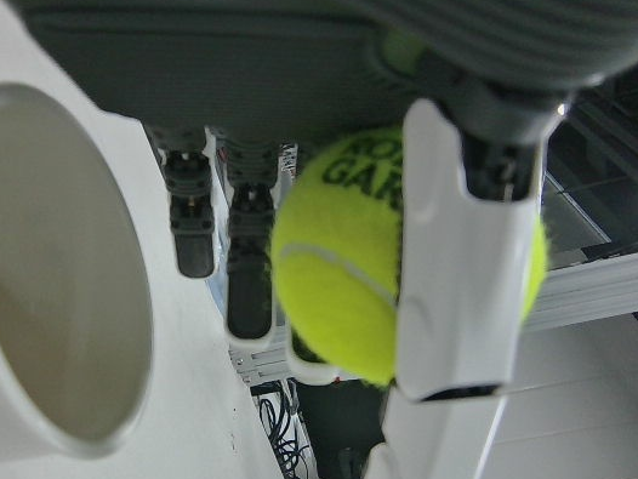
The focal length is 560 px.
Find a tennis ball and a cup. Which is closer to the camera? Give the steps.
Tennis ball: pixel (349, 272), depth: about 9.7 cm
Cup: pixel (22, 295), depth: about 16.1 cm
Compare the depths: 9.7 < 16.1
Closer to the camera: tennis ball
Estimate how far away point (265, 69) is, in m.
0.081
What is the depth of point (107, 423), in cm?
15.2
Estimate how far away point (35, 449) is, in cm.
12.5
